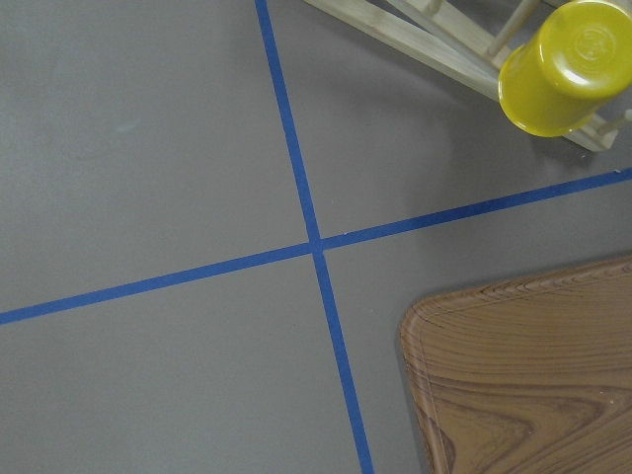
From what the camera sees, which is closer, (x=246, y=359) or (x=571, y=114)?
(x=571, y=114)

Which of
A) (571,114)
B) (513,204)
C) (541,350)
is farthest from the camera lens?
(513,204)

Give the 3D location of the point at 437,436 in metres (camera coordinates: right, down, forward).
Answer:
(0.096, 0.156, 0.361)

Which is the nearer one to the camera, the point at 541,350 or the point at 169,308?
the point at 541,350

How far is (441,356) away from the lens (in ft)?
1.201

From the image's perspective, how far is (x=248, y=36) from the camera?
0.408m

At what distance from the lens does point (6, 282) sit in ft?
1.310

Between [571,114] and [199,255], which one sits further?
[199,255]

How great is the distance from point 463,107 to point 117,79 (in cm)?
30.7

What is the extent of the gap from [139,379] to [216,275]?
4.32 inches

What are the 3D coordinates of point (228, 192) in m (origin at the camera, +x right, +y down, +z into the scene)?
(-0.076, -0.041, 0.397)

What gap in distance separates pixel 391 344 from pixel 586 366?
5.99 inches

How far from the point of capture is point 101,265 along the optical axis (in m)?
0.397

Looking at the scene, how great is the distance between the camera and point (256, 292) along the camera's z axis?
0.391 meters

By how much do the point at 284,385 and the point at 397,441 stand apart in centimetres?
10.3

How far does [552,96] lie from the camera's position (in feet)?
0.963

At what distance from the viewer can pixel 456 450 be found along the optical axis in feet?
1.180

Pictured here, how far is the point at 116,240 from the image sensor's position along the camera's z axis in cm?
39.8

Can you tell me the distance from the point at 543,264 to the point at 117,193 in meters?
0.370

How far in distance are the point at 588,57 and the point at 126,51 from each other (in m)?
0.366

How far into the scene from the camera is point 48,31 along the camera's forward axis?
0.416 meters

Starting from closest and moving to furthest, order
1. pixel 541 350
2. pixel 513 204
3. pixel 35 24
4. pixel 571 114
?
pixel 571 114
pixel 541 350
pixel 513 204
pixel 35 24

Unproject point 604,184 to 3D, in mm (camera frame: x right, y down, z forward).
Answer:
(244, -46, 386)
